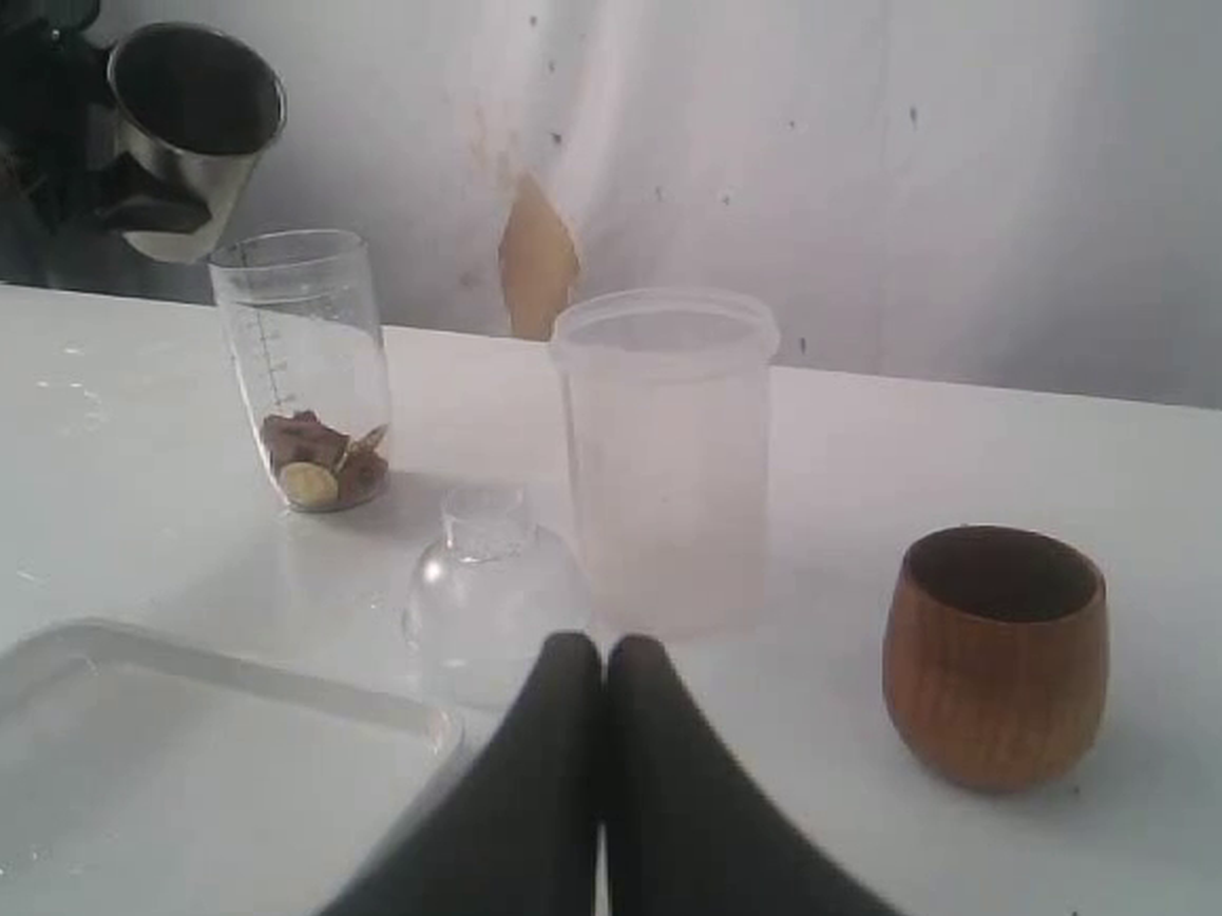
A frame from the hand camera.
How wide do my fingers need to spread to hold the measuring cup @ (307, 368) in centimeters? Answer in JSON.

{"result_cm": 8.1}

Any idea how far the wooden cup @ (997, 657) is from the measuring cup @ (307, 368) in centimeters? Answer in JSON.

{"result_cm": 37.7}

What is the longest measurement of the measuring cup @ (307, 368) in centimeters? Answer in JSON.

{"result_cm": 16.0}

